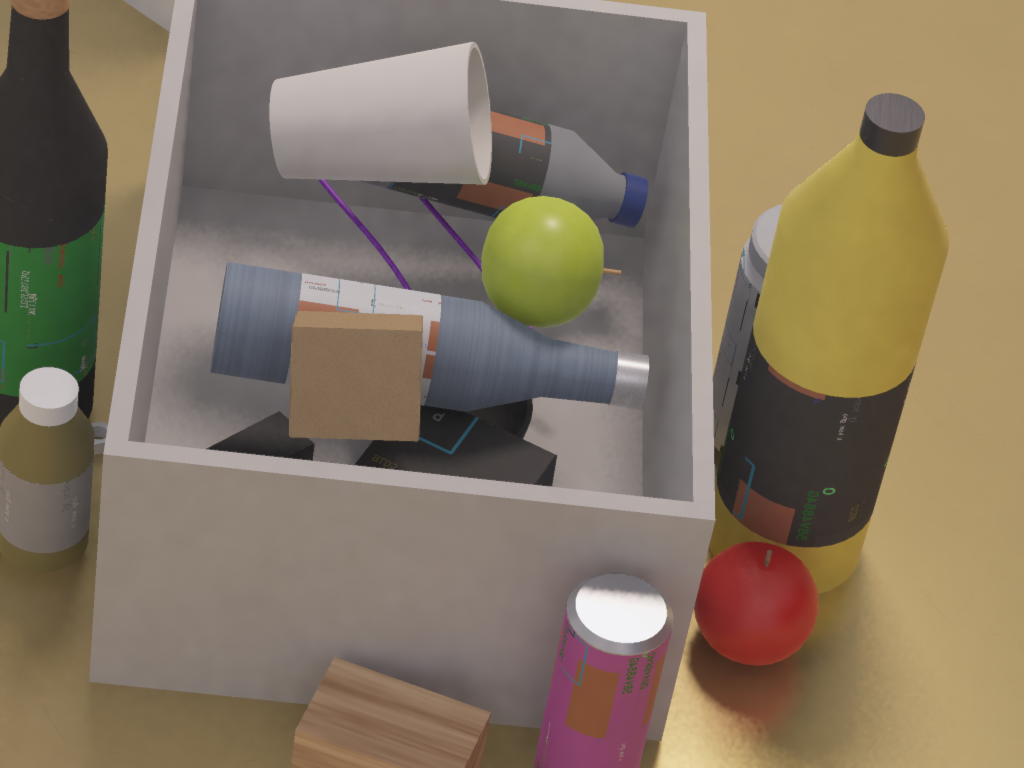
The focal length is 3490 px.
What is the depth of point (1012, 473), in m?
2.00
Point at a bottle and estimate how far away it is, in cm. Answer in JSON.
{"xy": [833, 349], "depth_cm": 178.2}
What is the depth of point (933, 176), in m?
2.18
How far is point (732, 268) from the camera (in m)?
2.10
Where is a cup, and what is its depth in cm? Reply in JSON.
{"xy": [387, 120], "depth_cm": 187.3}
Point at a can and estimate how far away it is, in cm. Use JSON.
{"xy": [605, 674], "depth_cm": 170.4}
